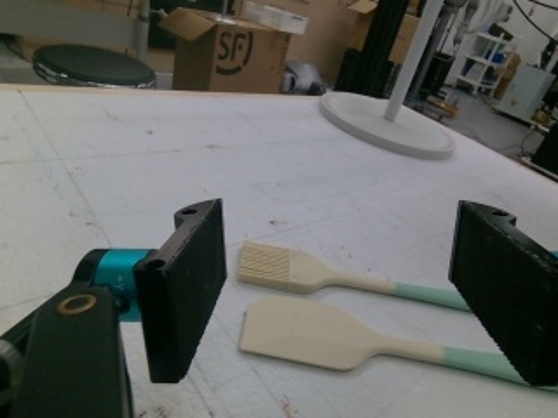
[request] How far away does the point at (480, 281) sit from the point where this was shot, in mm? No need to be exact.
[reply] 90 mm
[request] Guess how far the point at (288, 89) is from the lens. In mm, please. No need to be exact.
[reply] 2419 mm
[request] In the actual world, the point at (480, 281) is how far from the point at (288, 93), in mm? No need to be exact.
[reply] 2467 mm
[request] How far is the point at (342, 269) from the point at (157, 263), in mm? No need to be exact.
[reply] 185 mm
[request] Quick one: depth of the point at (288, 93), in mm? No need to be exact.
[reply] 2436 mm
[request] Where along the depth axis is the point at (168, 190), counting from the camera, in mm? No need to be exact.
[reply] 274 mm
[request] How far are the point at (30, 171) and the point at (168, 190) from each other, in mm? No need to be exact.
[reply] 86 mm
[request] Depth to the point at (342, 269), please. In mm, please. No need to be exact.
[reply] 245 mm
